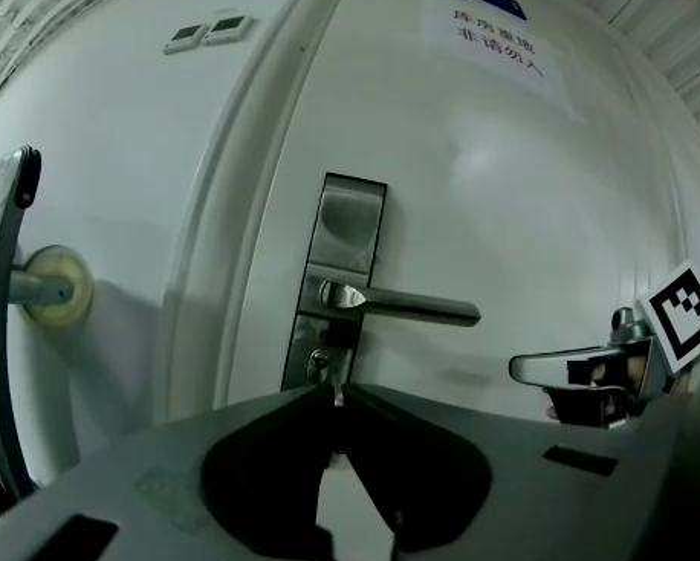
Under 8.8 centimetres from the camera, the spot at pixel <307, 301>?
no
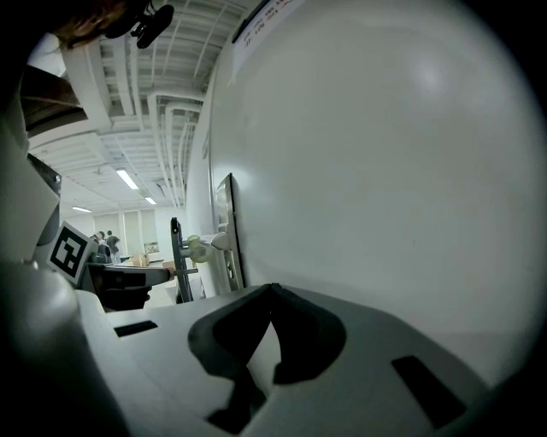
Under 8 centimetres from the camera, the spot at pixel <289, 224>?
no
